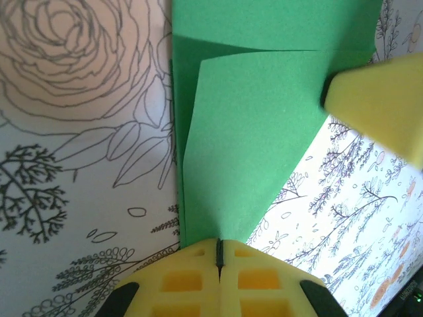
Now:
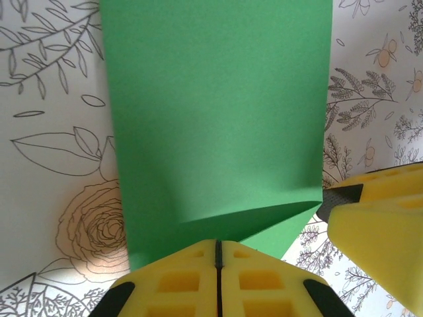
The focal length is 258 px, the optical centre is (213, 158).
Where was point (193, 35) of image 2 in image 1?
out of view
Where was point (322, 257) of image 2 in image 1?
[346, 162]
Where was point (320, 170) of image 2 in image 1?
[373, 28]
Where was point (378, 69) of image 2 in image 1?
out of view
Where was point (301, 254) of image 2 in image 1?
[328, 153]
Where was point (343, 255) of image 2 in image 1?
[364, 164]
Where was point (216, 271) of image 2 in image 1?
on the gripper
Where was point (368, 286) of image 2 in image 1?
[375, 205]
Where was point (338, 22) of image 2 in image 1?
out of view
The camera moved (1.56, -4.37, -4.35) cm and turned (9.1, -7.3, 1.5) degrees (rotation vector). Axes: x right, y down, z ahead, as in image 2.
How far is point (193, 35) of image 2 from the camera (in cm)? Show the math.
In image 1: out of view, so can't triangulate
Depth by eye ≈ 9.5 cm
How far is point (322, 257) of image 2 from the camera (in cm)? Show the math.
In image 1: (346, 162)
Lens distortion: small
Corrected for the turn = (346, 162) rotated by (-9.1, 7.3, -1.5) degrees = (394, 201)
Disparity in x = 394 - 322 = 72 px
Pixels from centre = 394 - 213 = 181 px
Depth = (focal length · move right - pixels from centre · move ahead) / disparity = (258 · 1.56 - 181 · (-4.35)) / 72 = (402.48 - (-787.35)) / 72 = 1189.83 / 72 = 16.5 cm
